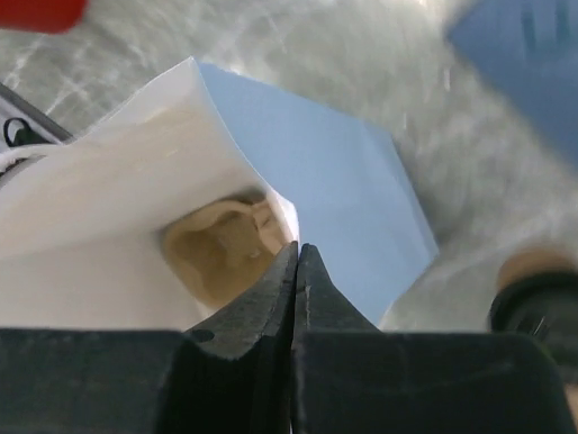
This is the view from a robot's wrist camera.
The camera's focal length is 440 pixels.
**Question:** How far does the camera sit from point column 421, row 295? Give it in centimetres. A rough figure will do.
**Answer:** Around 41 cm

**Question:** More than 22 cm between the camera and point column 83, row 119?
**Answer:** Yes

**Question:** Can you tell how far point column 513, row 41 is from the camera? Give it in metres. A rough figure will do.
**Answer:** Around 0.31 m

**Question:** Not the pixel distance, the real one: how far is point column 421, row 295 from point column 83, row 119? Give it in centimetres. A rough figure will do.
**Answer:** Around 39 cm

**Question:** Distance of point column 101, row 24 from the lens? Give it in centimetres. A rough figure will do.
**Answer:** Around 44 cm

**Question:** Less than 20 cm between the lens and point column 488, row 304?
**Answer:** No

